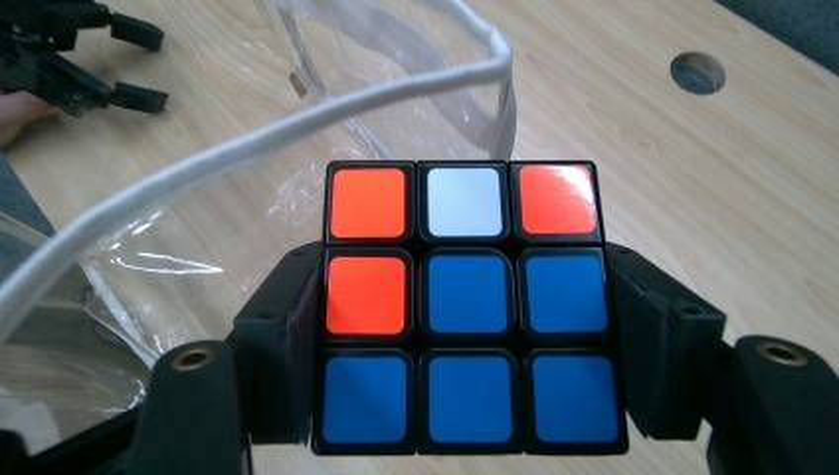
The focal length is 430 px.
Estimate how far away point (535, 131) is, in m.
0.376
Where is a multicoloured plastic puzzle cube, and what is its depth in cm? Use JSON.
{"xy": [466, 305], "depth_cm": 8.6}
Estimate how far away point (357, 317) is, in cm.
8.5
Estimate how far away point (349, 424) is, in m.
0.079
